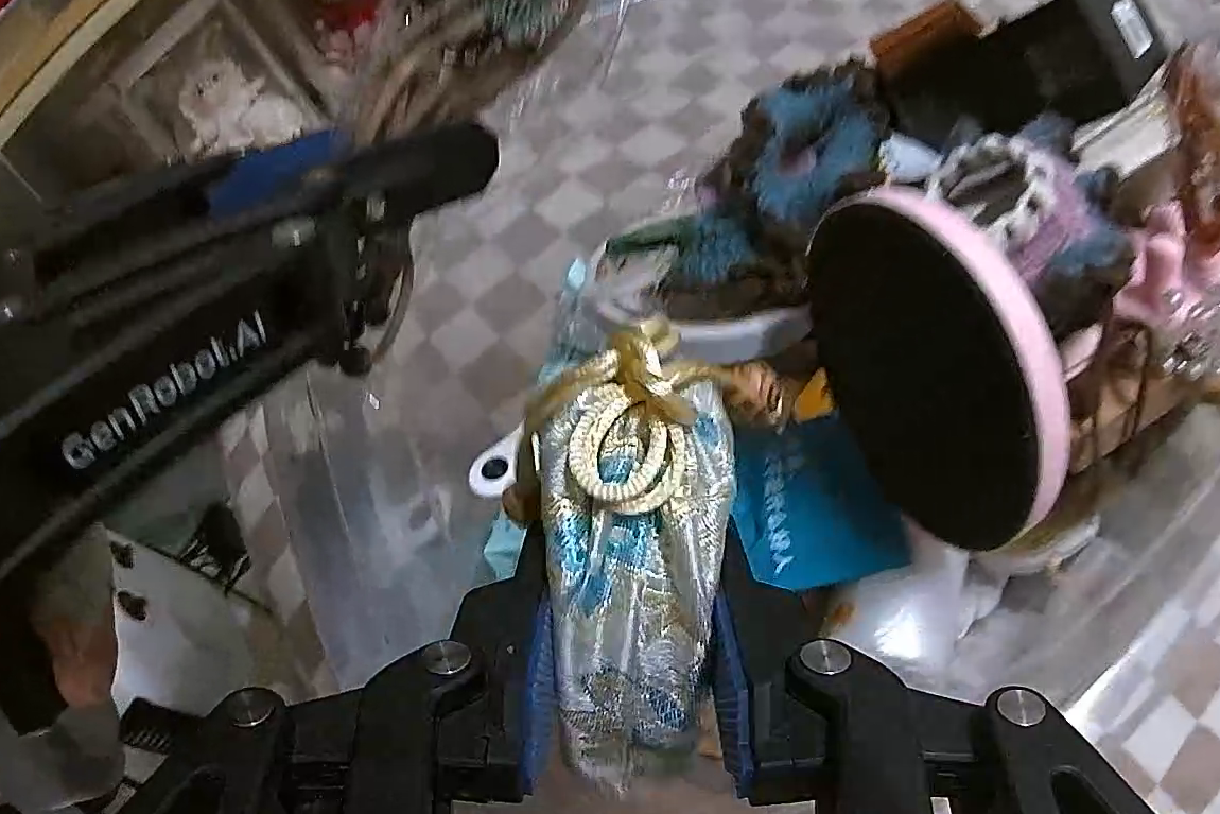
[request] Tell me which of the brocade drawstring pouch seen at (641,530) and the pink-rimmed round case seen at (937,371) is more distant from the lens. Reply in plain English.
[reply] The pink-rimmed round case is the farther one.
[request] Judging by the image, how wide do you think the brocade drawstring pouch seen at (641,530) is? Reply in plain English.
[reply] Best guess: 2.8 cm.
